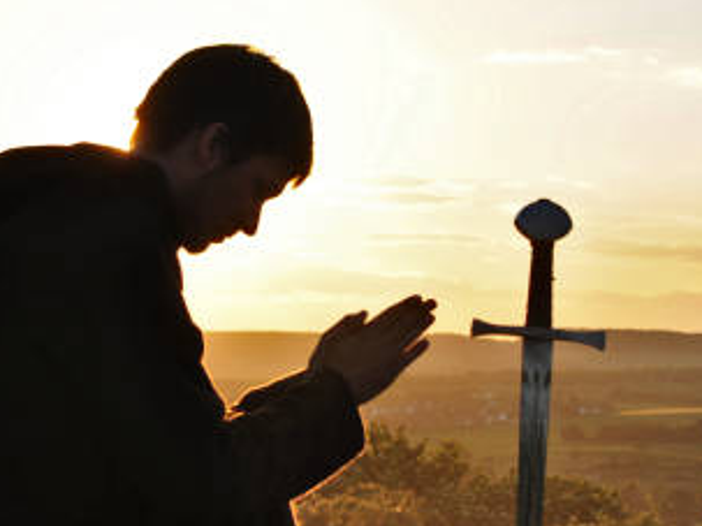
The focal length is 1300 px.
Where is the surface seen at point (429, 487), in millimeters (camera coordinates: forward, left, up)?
(23291, -1409, -4025)

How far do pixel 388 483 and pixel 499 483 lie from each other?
79.8 inches

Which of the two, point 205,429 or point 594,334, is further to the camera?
point 594,334

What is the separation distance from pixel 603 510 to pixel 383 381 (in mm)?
18602

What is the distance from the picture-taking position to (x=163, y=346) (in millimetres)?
2682

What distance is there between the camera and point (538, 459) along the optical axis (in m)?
3.90

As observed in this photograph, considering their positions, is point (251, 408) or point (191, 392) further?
point (251, 408)

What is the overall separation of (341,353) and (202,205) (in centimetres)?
48

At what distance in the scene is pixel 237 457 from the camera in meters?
2.72

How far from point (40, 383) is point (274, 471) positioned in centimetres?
53

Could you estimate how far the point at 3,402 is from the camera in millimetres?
2708

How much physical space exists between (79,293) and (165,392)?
0.27 metres

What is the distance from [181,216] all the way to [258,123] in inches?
10.6

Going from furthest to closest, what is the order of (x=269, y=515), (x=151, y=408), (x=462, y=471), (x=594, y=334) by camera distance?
1. (x=462, y=471)
2. (x=594, y=334)
3. (x=269, y=515)
4. (x=151, y=408)

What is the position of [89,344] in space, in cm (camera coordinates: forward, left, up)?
(264, 53, -16)

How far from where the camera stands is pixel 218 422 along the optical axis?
270 cm

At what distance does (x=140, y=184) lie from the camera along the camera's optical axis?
9.37ft

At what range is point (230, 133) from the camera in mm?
2881

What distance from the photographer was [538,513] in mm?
3922

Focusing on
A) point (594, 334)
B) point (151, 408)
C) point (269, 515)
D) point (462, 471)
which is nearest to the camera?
point (151, 408)

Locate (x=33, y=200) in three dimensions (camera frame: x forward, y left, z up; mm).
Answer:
(2874, 701, 138)

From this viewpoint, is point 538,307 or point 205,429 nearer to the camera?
point 205,429

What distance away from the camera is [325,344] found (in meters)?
3.09
